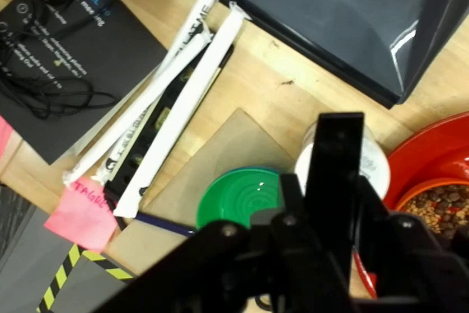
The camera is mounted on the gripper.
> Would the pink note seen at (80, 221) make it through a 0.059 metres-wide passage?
Nope.
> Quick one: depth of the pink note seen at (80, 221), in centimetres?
Maybe 48.8 centimetres.
